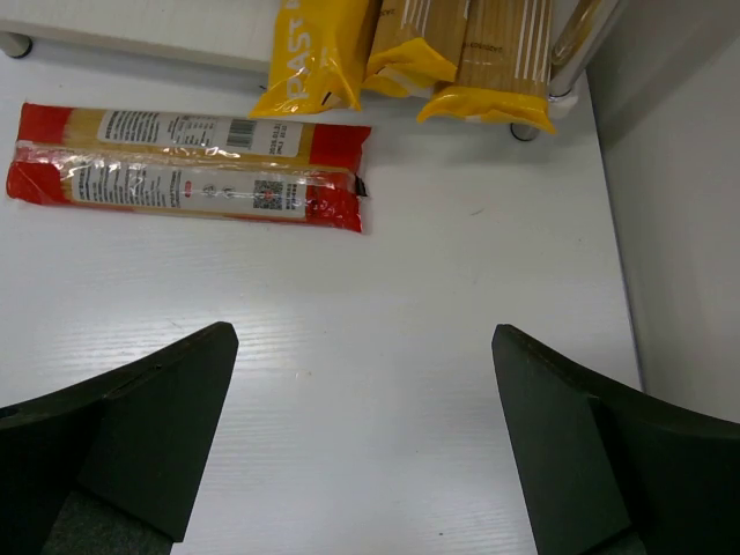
Operator: Tell me how long the red-ended pack at (186, 164) is, end to end. Use a full sentence.
Robot: From one end to the other, the red-ended pack at (186, 164) is roughly 27.6 centimetres.
Operator: What is the direct line distance between the bar code at (268, 191) and the red-ended pack at (186, 164)? Use a full sentence.
Robot: The straight-line distance between the bar code at (268, 191) and the red-ended pack at (186, 164) is 7.0 centimetres.
Operator: how far away is the red-ended pack at (186, 164) from the camera in this shot
Use a full sentence.
Robot: The red-ended pack at (186, 164) sits 36.0 centimetres from the camera.
Operator: Camera-wise, the bar code at (268, 191) or the yellow pack at (322, 45), which is closer? Use a full sentence.
Robot: When the bar code at (268, 191) and the yellow pack at (322, 45) are compared by distance to the camera, the closer is the yellow pack.
Operator: check: width of the red-ended pack at (186, 164) < 4 centimetres? Yes or no?
Robot: no
Operator: need width of the bar code at (268, 191)
Use a full sentence.
Robot: The width across the bar code at (268, 191) works out to 2.2 centimetres.
